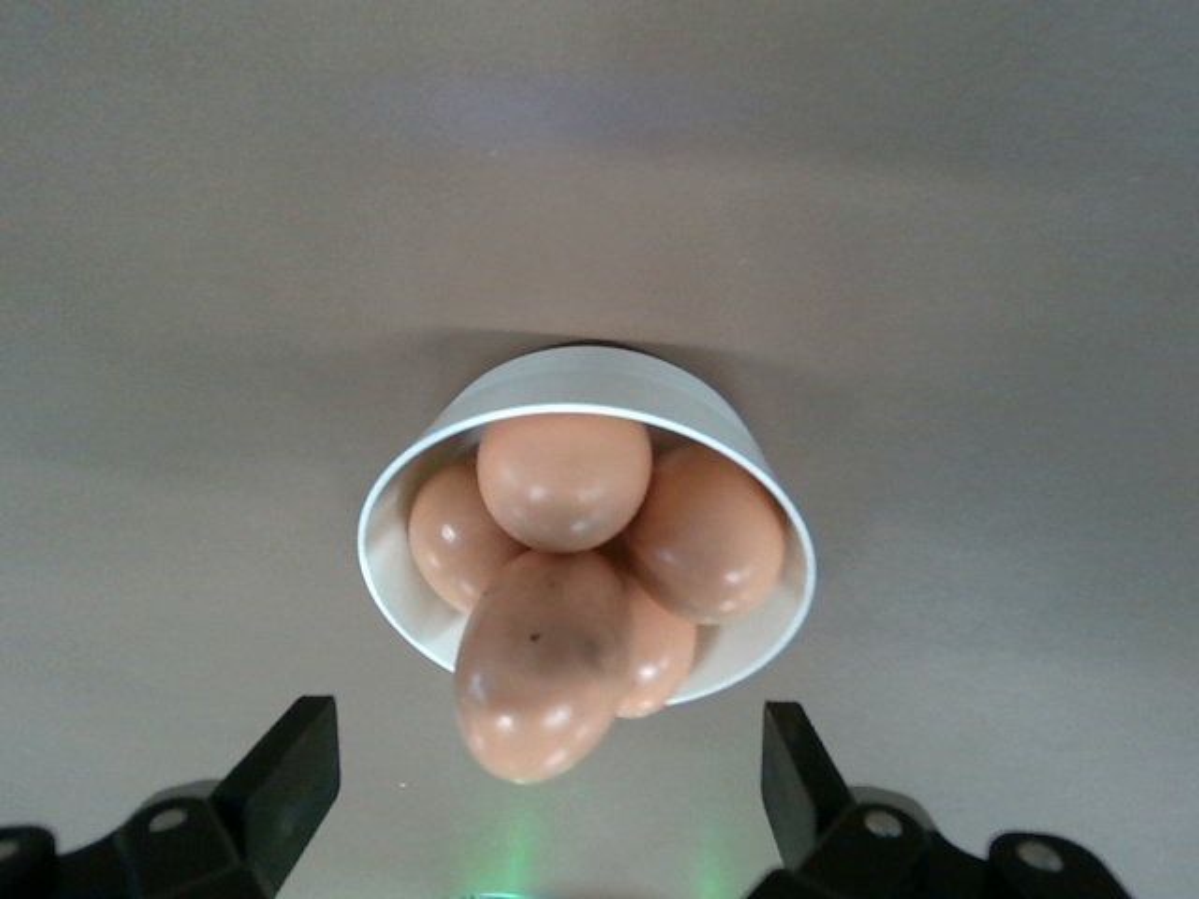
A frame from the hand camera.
width across the topmost egg: 3.9 cm.
Euclidean the topmost egg located at column 546, row 660–the bowl located at column 750, row 452: 6.8 cm.
